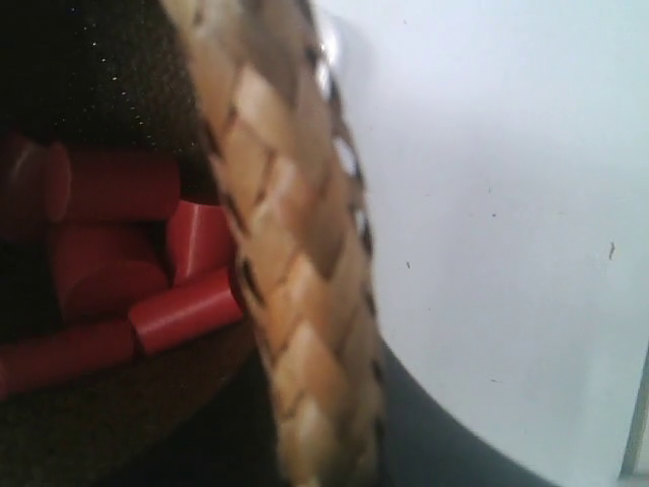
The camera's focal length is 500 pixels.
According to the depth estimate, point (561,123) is 15.3 in from the camera.
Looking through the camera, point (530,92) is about 15.2 in away.
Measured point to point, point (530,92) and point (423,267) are 6.2 in apart.
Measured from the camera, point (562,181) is 15.3 in away.
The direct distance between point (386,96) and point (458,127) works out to 2.3 in.
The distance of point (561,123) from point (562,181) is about 1.8 in.
